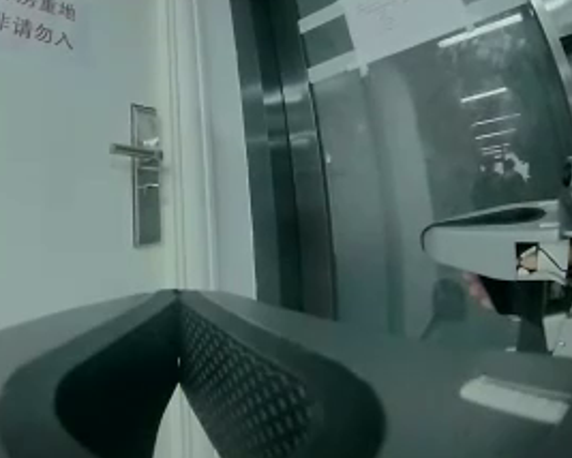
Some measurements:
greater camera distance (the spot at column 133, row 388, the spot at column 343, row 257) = spot at column 343, row 257
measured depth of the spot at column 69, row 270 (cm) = 55
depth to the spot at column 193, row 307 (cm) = 10
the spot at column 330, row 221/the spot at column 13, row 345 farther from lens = spot at column 330, row 221
